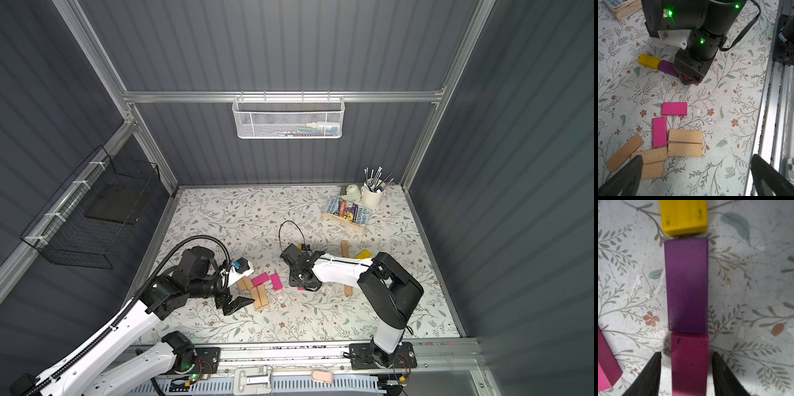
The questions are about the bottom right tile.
Input: how far away is the flat magenta wooden block at pixel (690, 361) from the camera in this shot
Round it. Say it as you would aloud.
Output: eight centimetres
Input: Depth estimate for pixel (754, 304), please. Round it. Say it as you would aloud.
Output: nine centimetres
Input: How far back from the lens is pixel (771, 306)? Round it. Say it as you would aloud.
Output: nine centimetres
